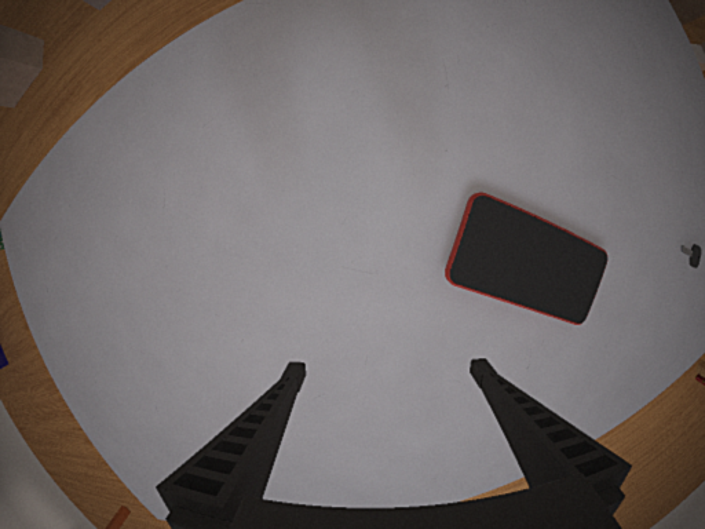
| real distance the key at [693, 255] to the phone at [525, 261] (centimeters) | 26.4 |
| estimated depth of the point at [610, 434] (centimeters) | 105.5 |
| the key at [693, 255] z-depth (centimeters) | 19.3 |
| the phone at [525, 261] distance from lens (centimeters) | 20.4 |
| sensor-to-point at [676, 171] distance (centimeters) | 18.2 |
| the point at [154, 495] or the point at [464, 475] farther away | point at [154, 495] |
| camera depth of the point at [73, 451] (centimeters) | 134.1 |
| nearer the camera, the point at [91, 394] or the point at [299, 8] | point at [299, 8] |
